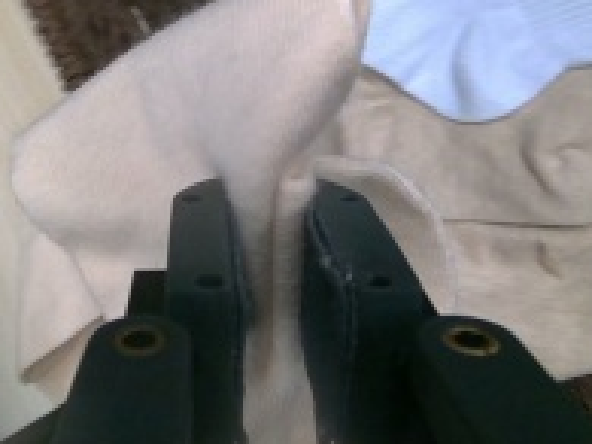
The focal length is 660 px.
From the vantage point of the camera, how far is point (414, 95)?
0.281m

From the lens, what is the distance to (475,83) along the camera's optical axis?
27.6cm

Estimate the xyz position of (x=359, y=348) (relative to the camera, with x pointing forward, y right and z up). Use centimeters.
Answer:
(8.0, 0.7, -1.5)

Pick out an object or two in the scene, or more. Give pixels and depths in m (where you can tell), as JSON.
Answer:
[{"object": "white sock", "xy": [538, 19], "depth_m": 0.272}, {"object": "beige sock", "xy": [201, 104]}]

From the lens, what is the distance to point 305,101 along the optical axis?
105 millimetres

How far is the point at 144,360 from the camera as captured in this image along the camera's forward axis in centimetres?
6.8

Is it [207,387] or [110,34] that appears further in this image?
[110,34]

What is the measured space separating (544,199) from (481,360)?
0.212 metres

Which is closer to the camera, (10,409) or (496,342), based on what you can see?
(496,342)

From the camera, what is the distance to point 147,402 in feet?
0.202

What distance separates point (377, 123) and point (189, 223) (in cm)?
19.9

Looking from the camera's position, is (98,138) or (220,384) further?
(98,138)

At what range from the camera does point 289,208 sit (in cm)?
11.1

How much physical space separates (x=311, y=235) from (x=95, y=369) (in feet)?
0.141

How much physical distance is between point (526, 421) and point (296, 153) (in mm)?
60

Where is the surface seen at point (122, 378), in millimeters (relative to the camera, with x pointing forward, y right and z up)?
(65, -17, -16)

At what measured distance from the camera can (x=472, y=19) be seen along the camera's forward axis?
0.279 metres

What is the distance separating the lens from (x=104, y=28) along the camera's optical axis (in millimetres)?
228
